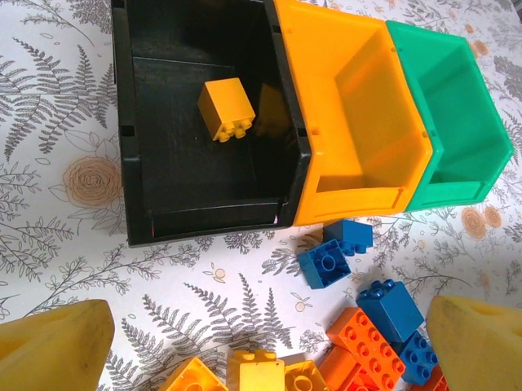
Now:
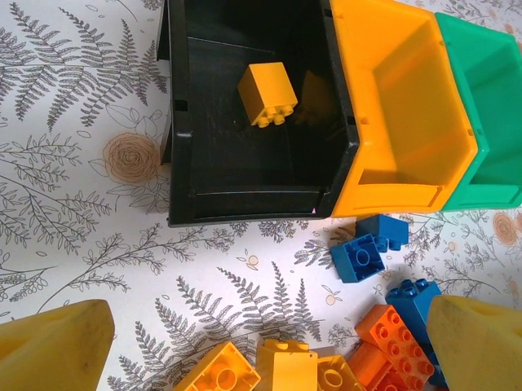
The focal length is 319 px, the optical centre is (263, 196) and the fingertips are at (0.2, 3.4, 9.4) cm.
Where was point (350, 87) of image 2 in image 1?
[300, 99]
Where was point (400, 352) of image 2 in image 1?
[369, 353]
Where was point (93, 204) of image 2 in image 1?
[54, 230]
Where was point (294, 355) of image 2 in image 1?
[260, 365]
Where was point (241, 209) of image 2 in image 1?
[201, 225]
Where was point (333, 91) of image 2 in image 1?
[285, 104]
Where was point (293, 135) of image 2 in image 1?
[254, 147]
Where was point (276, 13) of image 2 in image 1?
[229, 31]
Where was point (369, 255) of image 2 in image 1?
[335, 260]
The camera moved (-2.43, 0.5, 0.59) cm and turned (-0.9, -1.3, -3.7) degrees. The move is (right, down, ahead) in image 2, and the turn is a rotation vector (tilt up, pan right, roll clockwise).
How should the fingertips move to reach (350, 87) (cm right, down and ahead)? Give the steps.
Match in image 1: (300, 99)
Lens distortion: small
With the camera's turn undone = (300, 99) rotated by (0.9, 1.3, 3.7) degrees = (314, 96)
Parallax in x = 314 - 350 = -36 px
Pixels from centre = 314 - 263 = 51 px
Depth = (focal length × move right - pixels from centre × move ahead) / parallax = (319 × (-2.43) - 51 × 0.59) / (-36) = (-775.17 - 30.09) / (-36) = -805.26 / (-36) = 22.4 cm
Right of the camera = (x - centre x) × depth / focal length = (350 - 263) × 22.4 / 319 = 6.1 cm
Down from the camera = (y - centre y) × depth / focal length = (87 - 196) × 22.4 / 319 = -7.7 cm
Offset = (right, down, depth) - fingertips = (6.1, -7.7, 22.4) - (0.2, 3.4, 9.4) = (5.9, -11.1, 13.0) cm
Between the fingers? no
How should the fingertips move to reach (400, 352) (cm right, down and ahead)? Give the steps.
Match in image 1: (369, 353)
Lens distortion: small
With the camera's turn undone = (369, 353) rotated by (0.9, 1.3, 3.7) degrees = (366, 355)
Parallax in x = 366 - 400 = -34 px
Pixels from centre = 366 - 263 = 103 px
Depth = (focal length × move right - pixels from centre × move ahead) / parallax = (319 × (-2.43) - 103 × 0.59) / (-34) = (-775.17 - 60.77) / (-34) = -835.94 / (-34) = 24.6 cm
Right of the camera ≈ 10.6 cm
Down from the camera ≈ 12.2 cm
Offset = (right, down, depth) - fingertips = (10.6, 12.2, 24.6) - (0.2, 3.4, 9.4) = (10.4, 8.8, 15.2) cm
Between the fingers? no
